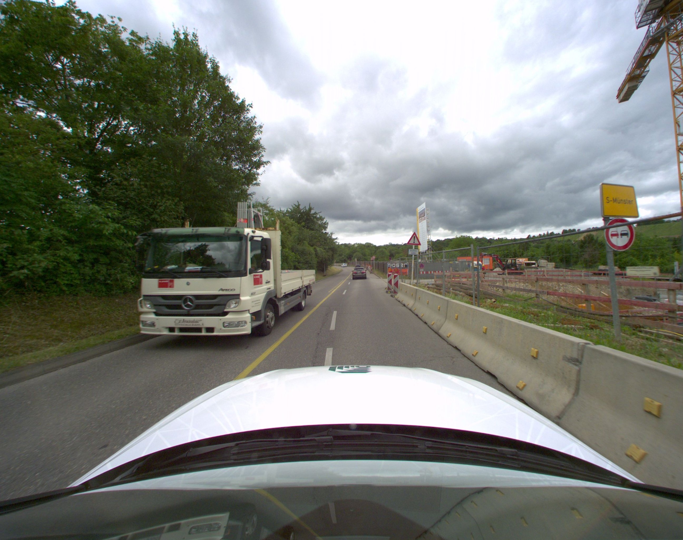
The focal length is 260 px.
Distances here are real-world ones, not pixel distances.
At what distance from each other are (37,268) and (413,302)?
1009 cm

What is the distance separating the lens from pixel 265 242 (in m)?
6.09

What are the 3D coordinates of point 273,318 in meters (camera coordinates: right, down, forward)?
(-1.84, 1.24, 6.44)

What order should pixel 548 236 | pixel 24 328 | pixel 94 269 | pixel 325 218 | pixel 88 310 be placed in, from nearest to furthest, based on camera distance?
1. pixel 548 236
2. pixel 24 328
3. pixel 88 310
4. pixel 94 269
5. pixel 325 218

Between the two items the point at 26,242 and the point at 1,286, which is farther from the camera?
the point at 26,242

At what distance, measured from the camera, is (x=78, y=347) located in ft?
15.0

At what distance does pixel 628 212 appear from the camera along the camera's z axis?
4722 millimetres

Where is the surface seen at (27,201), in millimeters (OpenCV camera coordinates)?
(-7414, -1537, 5940)

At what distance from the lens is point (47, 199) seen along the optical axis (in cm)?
639

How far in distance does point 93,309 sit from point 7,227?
2466 mm

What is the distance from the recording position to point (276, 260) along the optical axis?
584 cm

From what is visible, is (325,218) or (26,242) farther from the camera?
(325,218)

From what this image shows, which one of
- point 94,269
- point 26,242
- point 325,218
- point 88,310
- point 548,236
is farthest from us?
point 325,218

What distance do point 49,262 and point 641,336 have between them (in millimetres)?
12998

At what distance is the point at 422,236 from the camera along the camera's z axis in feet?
102

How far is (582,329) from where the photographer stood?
5202mm

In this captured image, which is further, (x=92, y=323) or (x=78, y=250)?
(x=78, y=250)

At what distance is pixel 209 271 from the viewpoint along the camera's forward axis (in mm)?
5474

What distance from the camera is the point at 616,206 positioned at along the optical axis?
4.65 meters

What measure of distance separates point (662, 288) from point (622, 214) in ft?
97.0

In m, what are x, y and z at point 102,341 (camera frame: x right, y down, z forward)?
(-4.83, 1.43, 5.05)

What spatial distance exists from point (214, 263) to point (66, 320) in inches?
139

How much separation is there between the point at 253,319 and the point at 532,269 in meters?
25.6
